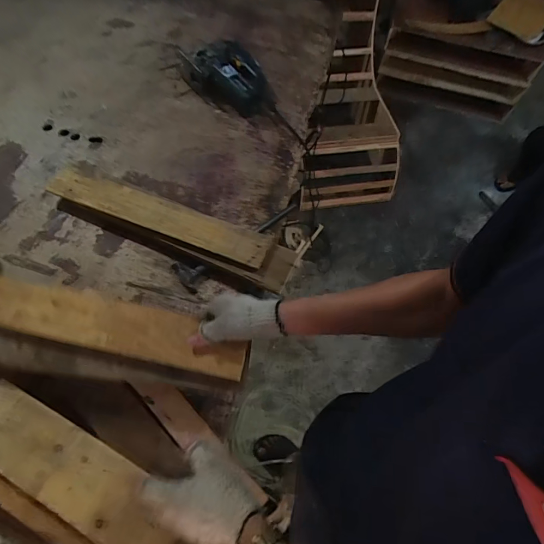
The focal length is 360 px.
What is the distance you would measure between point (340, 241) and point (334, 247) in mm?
41

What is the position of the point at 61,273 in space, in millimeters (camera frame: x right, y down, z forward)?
(-410, 4, 694)

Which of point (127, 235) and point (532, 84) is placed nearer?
point (127, 235)

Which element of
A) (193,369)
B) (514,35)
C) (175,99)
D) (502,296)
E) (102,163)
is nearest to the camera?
(502,296)

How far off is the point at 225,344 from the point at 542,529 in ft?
1.32

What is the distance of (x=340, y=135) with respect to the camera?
1.45m

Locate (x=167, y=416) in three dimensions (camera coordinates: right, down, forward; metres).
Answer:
(-0.169, 0.233, 0.574)

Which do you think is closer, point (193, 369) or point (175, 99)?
point (193, 369)

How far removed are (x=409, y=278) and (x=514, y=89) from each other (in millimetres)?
1664

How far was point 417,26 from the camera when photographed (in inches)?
59.35

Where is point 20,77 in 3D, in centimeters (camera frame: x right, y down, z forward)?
(-70.2, -54.4, 99.6)

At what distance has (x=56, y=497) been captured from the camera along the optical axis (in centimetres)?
49.3

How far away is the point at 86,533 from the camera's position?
48.1 cm

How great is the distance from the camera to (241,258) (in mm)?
680

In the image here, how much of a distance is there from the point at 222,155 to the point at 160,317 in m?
0.47

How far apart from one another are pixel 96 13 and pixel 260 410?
1363 millimetres

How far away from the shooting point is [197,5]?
3.609 ft

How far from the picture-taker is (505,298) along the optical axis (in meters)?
0.24

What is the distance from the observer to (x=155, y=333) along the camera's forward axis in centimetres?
52.9

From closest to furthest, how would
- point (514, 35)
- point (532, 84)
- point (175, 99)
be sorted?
point (175, 99)
point (514, 35)
point (532, 84)

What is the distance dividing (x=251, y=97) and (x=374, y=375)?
1.05m

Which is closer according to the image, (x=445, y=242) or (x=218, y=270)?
(x=218, y=270)

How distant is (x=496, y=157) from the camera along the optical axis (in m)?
1.67
